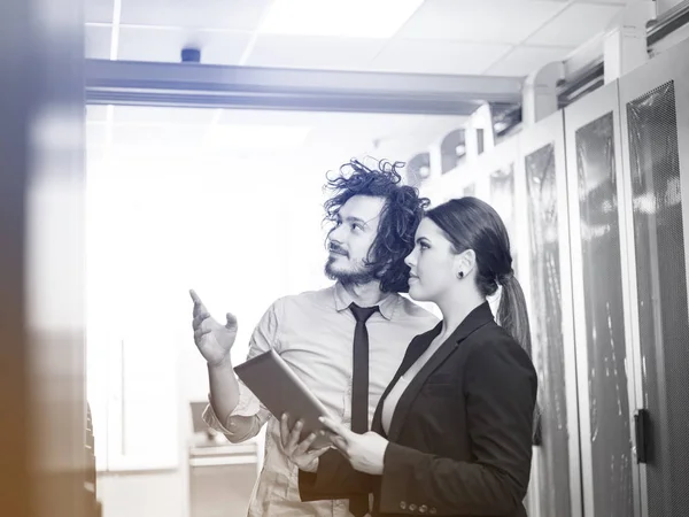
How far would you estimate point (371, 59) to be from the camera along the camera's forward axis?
4062mm

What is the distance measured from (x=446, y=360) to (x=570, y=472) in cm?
66

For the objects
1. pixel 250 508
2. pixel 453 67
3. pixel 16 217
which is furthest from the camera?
pixel 453 67

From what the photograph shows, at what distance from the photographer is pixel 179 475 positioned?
2561mm

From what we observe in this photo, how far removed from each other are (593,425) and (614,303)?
0.37m

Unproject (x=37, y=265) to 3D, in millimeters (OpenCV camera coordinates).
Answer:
(-703, 17, 2121)

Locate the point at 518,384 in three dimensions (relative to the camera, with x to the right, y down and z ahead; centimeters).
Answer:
(45, 32, 238)

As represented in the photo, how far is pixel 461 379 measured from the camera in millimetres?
2355

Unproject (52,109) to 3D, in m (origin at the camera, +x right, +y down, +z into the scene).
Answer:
(-0.69, -0.35, 2.20)

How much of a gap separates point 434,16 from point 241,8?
762mm

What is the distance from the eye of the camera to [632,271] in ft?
8.41

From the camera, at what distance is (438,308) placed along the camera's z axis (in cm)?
250

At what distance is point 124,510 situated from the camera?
248 centimetres

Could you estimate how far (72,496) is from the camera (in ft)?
7.52

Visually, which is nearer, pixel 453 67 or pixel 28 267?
pixel 28 267

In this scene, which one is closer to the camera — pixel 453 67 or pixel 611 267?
pixel 611 267

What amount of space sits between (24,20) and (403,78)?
1.16 metres

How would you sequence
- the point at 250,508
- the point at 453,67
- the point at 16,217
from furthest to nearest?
the point at 453,67, the point at 250,508, the point at 16,217

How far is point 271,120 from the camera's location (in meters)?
2.79

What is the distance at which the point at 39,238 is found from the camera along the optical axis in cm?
215

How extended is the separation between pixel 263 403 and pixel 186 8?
1699 mm

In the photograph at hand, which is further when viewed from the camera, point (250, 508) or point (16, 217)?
point (250, 508)

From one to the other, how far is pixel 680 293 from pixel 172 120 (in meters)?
1.55
